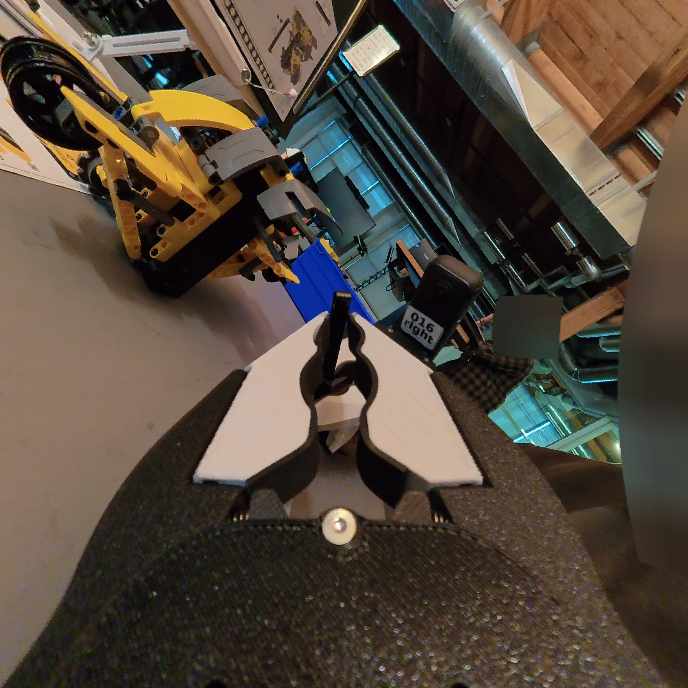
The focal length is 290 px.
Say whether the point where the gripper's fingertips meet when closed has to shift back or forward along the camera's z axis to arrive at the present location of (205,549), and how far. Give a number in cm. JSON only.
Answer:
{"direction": "back", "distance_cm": 10.4}

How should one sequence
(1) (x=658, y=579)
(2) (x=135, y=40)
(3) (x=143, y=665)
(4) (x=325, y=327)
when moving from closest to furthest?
(3) (x=143, y=665) → (4) (x=325, y=327) → (1) (x=658, y=579) → (2) (x=135, y=40)

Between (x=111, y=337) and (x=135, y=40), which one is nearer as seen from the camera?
(x=111, y=337)

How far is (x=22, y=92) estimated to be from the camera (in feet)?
0.36

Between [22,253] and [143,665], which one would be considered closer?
[143,665]

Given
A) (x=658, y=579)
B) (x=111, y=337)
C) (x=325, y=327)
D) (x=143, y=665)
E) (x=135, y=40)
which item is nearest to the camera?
(x=143, y=665)

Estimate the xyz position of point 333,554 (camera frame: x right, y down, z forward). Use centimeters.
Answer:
(-0.2, 3.6, 4.9)

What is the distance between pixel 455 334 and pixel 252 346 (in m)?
1.63

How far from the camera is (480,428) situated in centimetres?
7.6

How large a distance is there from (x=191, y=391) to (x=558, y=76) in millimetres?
4110

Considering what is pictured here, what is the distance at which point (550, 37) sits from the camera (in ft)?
8.48

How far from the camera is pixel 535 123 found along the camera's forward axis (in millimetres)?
2214

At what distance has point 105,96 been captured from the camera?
137mm

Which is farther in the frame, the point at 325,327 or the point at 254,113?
the point at 254,113

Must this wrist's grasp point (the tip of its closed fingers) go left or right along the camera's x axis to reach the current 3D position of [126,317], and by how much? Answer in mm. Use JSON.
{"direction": "left", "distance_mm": 123}

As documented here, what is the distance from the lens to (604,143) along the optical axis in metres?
2.41

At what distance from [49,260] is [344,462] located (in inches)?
11.30

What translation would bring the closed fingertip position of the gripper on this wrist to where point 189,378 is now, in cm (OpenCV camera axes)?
(-9.7, 3.6, 2.8)

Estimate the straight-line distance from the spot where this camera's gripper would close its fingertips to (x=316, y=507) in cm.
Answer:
15.7

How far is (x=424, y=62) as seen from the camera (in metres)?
3.76

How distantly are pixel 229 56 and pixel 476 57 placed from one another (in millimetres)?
3091

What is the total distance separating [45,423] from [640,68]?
3.75 meters

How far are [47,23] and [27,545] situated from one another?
434 millimetres

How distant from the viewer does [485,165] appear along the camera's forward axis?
12.780 feet

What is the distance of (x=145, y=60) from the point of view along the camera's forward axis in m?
3.25

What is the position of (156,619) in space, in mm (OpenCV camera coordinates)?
(-27, 40, 42)

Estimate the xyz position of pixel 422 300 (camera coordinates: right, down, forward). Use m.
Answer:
(0.067, -0.037, 0.248)
